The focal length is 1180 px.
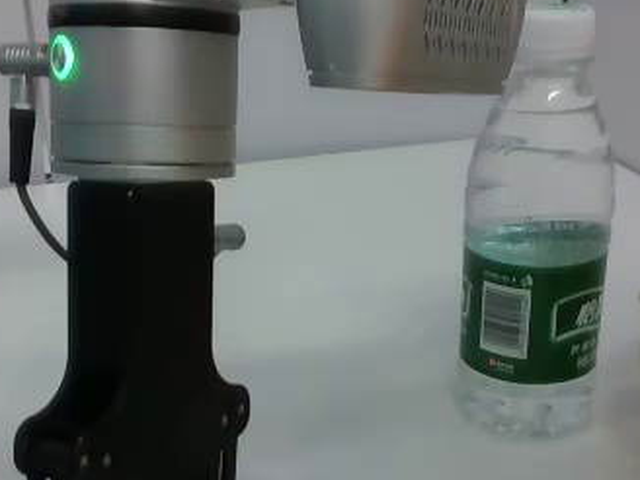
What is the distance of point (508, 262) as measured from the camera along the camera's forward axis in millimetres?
490

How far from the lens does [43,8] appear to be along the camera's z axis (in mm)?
838

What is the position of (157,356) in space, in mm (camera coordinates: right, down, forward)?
(-48, 34, 347)

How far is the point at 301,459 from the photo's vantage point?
503 millimetres

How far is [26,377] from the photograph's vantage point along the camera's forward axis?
0.58 meters

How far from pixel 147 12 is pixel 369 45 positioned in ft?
0.22

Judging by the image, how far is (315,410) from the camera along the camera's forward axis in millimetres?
544

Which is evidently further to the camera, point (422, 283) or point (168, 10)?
point (422, 283)

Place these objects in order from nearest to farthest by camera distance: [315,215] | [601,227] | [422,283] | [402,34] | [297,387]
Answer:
[402,34] → [601,227] → [297,387] → [422,283] → [315,215]

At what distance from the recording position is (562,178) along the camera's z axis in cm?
48.3

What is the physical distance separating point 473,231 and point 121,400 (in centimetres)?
20.9

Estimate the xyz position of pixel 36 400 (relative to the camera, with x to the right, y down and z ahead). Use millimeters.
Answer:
(-135, 76, 553)

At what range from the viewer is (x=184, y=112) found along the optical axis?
0.34 metres

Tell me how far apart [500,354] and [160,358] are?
20.0 cm

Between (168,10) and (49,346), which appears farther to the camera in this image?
(49,346)

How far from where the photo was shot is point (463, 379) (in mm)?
532

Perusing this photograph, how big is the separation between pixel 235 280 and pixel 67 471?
36.7 cm
